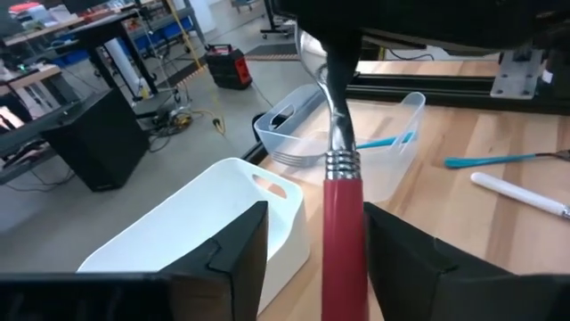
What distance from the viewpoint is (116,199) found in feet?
6.623

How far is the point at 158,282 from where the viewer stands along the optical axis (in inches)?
1.35

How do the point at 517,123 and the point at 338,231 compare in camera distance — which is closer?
the point at 338,231

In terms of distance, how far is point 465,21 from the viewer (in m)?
0.094

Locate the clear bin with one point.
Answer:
(391,134)

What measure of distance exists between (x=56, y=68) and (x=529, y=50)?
2.609 metres

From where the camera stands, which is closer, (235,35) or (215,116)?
(215,116)

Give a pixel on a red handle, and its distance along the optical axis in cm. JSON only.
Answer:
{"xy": [344, 241], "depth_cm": 9.2}

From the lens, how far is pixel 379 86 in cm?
52.8

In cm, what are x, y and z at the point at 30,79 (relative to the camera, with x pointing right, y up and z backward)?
(-175.4, 56.9, -194.7)

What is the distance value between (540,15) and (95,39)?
3169mm

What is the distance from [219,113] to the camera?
2739mm

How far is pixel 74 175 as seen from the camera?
2.443 meters

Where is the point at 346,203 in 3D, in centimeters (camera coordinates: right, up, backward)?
(1.9, -1.3, -9.4)

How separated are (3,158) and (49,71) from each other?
0.928 metres

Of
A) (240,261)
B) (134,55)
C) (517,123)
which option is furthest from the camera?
(134,55)

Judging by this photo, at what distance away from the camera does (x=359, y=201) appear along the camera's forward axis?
0.096m

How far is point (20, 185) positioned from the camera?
249.4 cm

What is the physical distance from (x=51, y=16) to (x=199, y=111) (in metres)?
3.204
